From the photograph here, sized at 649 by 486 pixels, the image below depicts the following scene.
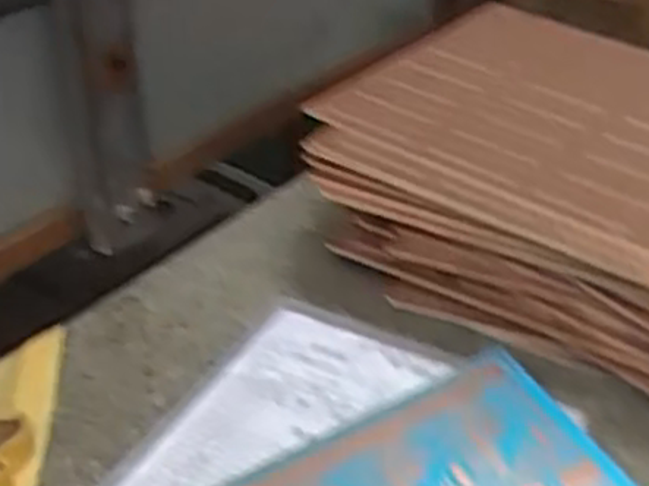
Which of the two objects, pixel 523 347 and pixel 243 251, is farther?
pixel 243 251

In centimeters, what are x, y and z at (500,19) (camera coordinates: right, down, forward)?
(14.0, -17.7, 81.8)

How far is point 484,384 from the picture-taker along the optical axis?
23.56 inches

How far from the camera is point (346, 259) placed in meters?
0.72

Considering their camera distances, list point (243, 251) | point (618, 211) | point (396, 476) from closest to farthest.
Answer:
point (396, 476)
point (618, 211)
point (243, 251)

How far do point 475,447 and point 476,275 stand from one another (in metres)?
0.13

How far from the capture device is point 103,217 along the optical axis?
667 mm

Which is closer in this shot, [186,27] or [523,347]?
[523,347]

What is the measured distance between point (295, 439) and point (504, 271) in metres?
0.16

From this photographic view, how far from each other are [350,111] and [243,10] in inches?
5.72

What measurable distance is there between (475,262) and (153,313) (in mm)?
214

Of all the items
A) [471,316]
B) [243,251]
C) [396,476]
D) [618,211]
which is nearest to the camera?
[396,476]

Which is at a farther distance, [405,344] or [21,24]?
[405,344]

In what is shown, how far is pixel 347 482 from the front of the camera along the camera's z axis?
1.805 feet

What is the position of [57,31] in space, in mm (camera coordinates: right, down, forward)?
(-145, -116, 587)

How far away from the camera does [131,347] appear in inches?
26.24

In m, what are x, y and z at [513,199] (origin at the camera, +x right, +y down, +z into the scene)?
(0.112, -0.026, 0.610)

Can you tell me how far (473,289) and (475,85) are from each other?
0.16m

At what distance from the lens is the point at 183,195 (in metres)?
1.09

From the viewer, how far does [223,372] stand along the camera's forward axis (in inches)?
25.24

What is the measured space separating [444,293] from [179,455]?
0.655 ft

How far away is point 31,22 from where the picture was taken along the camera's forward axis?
1.905ft

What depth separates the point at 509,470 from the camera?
0.55 m
